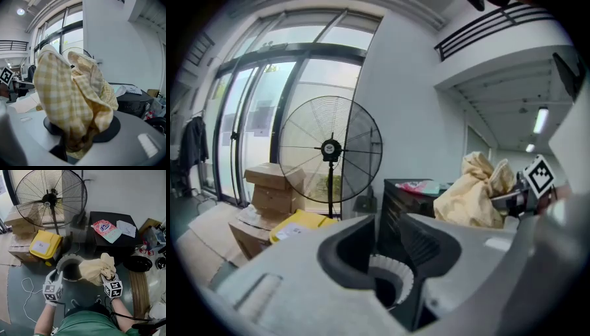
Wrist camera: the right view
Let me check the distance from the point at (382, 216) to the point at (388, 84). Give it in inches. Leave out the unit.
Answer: 60.6
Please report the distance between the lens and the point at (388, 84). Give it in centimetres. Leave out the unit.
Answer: 103.9
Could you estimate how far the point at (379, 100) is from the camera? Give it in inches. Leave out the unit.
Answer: 40.9
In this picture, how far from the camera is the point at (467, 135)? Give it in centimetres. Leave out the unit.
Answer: 183.7
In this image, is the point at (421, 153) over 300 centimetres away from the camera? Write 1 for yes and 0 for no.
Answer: 0
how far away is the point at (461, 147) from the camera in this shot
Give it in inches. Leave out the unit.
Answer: 71.1
